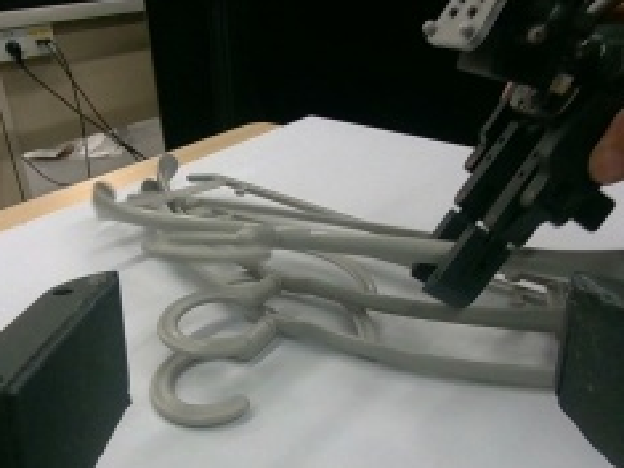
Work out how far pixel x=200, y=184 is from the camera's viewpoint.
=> Approximately 49.0 cm.
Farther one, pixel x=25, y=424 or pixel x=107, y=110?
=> Pixel x=107, y=110 is the farther one.
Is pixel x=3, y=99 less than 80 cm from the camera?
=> No.
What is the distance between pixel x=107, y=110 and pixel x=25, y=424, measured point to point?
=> They're about 169.4 cm apart.
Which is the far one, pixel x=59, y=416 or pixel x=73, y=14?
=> I'd go with pixel x=73, y=14.
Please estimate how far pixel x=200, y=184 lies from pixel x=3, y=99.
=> Around 119.5 cm.
